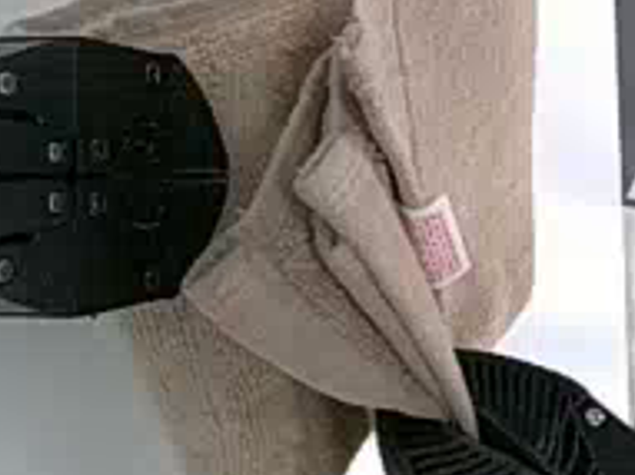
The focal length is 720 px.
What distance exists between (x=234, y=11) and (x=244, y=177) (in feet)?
0.15

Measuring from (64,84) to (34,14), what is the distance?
1.8 cm

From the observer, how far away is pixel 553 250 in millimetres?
496

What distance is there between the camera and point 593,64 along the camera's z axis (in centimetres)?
50.0

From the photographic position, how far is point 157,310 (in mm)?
214

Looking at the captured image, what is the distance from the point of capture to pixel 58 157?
169mm

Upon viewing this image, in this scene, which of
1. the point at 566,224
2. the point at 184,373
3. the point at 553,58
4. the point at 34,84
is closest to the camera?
the point at 34,84

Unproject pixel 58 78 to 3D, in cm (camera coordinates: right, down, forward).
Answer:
(-5.7, -3.6, 17.3)

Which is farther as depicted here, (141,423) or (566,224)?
(566,224)

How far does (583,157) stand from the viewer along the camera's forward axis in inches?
20.37

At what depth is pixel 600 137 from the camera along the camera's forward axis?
1.771ft

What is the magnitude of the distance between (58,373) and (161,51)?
8.5cm

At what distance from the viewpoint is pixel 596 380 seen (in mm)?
662

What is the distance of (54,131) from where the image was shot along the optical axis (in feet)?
0.55

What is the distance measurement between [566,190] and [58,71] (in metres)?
0.40

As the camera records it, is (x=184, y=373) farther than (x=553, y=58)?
No

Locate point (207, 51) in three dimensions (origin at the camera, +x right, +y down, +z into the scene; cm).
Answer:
(-2.8, -5.0, 19.9)

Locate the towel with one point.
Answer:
(467, 81)
